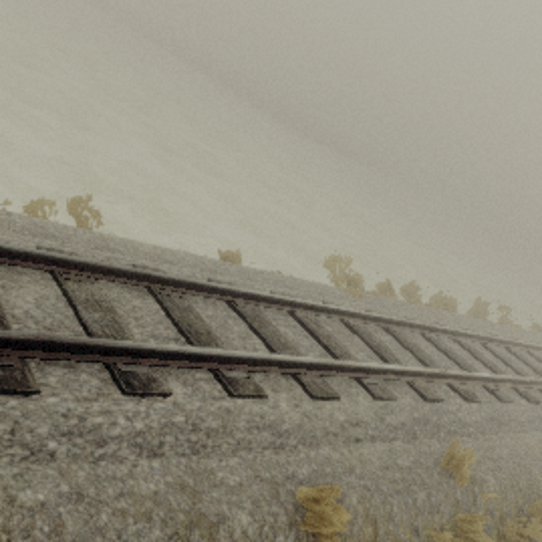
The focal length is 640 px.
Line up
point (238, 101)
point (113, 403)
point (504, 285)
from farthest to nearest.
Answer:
point (238, 101) → point (504, 285) → point (113, 403)

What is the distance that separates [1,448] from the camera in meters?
4.89

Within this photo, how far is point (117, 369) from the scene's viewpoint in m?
6.30

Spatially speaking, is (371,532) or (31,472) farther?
(371,532)

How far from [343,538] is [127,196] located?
10204 millimetres

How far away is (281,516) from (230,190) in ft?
50.8

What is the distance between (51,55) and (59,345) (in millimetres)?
23632

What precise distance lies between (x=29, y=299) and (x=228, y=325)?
9.57 ft

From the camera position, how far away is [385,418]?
9060 millimetres

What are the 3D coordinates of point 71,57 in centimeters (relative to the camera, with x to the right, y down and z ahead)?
(-921, -988, 2813)

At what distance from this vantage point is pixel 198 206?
1733 cm

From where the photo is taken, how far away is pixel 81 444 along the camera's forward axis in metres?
5.41

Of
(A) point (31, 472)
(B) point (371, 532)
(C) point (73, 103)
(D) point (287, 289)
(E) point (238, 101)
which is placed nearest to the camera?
(A) point (31, 472)

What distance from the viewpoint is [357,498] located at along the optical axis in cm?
721

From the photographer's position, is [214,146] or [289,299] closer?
[289,299]

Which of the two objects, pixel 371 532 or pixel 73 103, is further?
pixel 73 103

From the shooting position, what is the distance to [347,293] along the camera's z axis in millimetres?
14050

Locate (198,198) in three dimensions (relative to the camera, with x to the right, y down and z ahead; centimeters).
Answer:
(-207, -213, 1804)

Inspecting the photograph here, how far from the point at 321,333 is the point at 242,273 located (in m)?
1.96

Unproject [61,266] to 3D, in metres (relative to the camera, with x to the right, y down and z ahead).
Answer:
(-2.39, -0.09, 7.34)

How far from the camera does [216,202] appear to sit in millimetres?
18639
